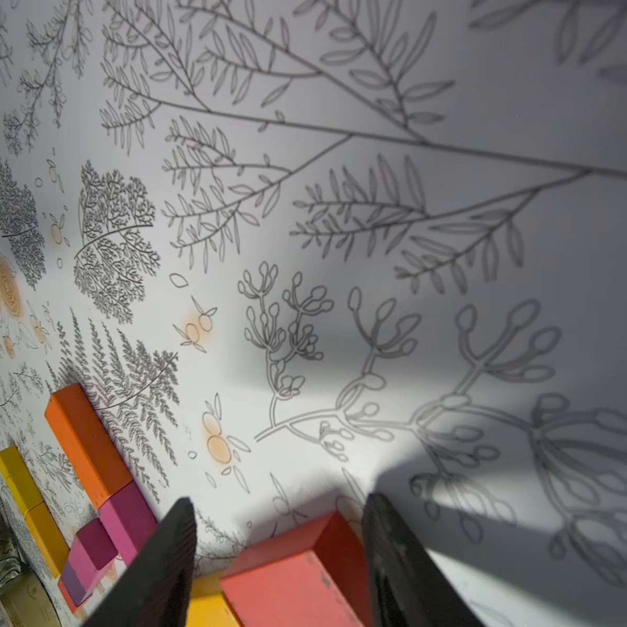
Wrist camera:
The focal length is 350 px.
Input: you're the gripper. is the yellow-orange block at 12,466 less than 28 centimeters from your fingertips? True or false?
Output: False
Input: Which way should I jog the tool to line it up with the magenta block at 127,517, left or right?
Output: Left
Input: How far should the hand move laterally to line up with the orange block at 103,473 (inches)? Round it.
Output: 4 inches to the left
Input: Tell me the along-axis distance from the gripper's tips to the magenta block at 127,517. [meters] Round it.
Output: Roughly 0.05 meters
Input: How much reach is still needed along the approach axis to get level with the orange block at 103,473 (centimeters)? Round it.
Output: Roughly 6 centimeters
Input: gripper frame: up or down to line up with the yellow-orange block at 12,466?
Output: Down
